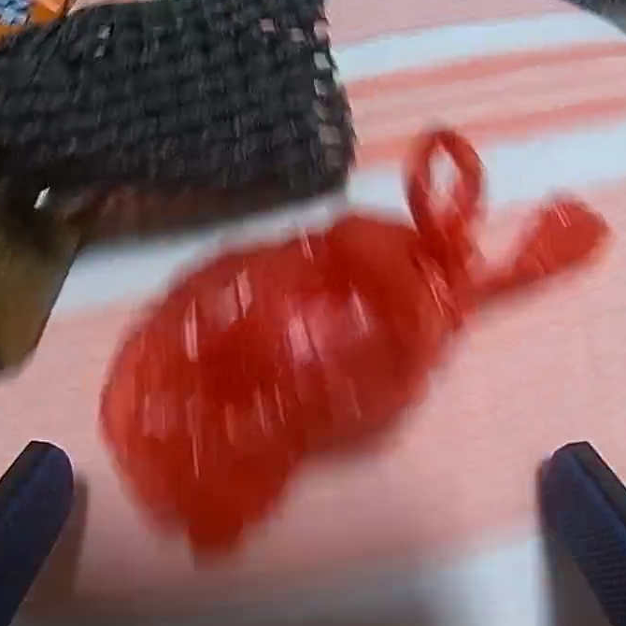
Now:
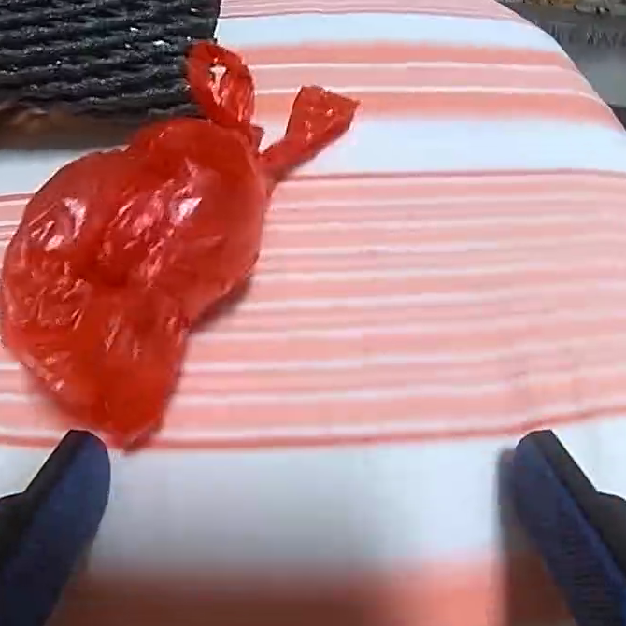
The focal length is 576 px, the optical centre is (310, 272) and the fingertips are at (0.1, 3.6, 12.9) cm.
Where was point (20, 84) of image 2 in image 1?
[131, 171]
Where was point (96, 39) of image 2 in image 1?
[212, 104]
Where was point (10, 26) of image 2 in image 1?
[107, 103]
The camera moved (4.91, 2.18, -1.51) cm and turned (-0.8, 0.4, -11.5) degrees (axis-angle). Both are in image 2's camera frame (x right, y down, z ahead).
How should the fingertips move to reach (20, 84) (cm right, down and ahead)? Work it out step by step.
Same point in image 1: (131, 171)
Lens distortion: too large to triangulate
Depth: about 15.6 cm
Right of the camera: about -9.0 cm
Down from the camera: about -5.9 cm
From the fingertips = (right, down, depth) - fingertips = (-9.0, -5.9, 15.6) - (0.1, 3.6, 12.9) = (-9.1, -9.5, 2.7) cm
Between the fingers? no
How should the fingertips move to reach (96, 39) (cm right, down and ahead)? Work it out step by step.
Same point in image 1: (212, 104)
Lens distortion: too large to triangulate
Depth: about 16.0 cm
Right of the camera: about -6.7 cm
Down from the camera: about -7.3 cm
From the fingertips = (right, down, depth) - fingertips = (-6.7, -7.3, 16.0) - (0.1, 3.6, 12.9) = (-6.8, -10.9, 3.1) cm
Between the fingers? no
